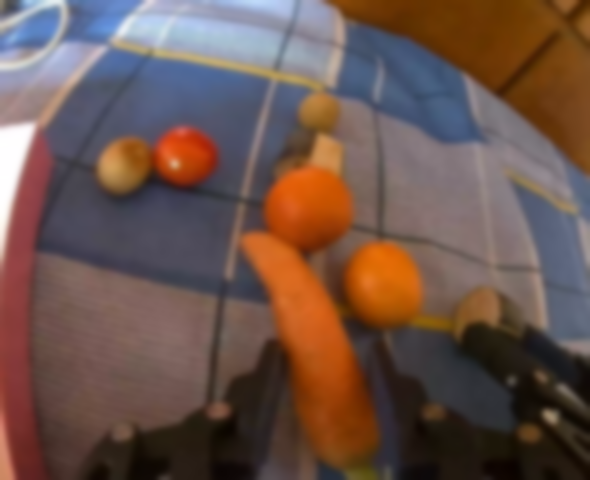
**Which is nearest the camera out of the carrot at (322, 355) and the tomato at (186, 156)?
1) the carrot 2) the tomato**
1) the carrot

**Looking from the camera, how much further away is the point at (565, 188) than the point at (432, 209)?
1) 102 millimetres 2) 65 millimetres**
1) 102 millimetres

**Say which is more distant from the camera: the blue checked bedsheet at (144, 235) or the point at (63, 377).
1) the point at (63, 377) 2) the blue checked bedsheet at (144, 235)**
2) the blue checked bedsheet at (144, 235)

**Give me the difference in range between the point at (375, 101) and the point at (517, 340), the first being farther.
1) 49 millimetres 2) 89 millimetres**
2) 89 millimetres

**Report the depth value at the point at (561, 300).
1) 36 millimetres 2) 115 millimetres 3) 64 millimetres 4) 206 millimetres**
4) 206 millimetres

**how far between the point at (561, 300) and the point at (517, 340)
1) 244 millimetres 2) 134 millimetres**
2) 134 millimetres

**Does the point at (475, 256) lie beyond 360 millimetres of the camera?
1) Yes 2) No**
2) No

